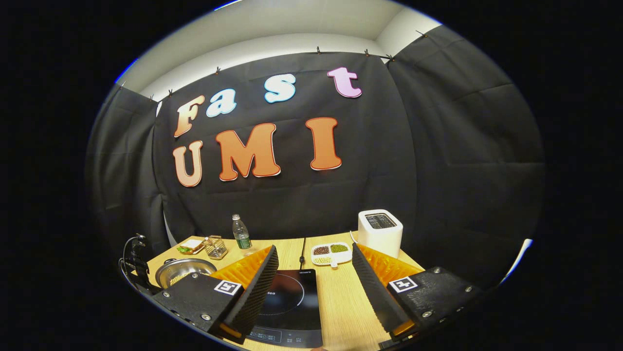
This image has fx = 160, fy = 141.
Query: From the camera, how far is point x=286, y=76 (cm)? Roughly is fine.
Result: That's 75 cm.
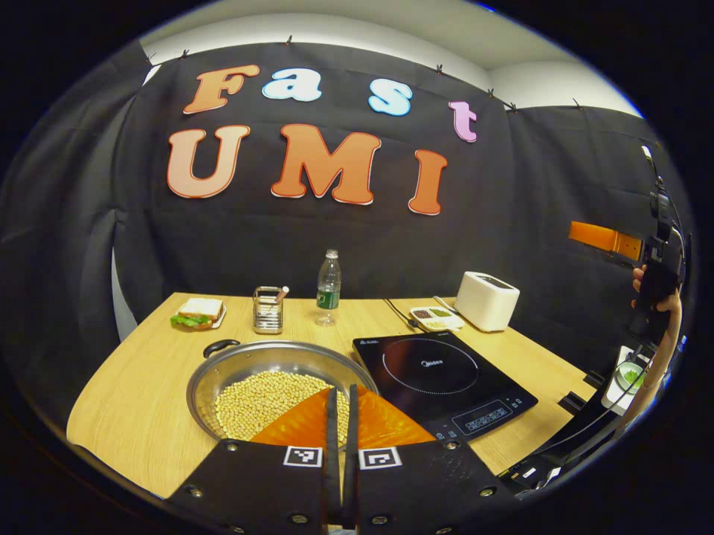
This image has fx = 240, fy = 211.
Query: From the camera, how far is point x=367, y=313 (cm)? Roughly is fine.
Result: That's 77 cm.
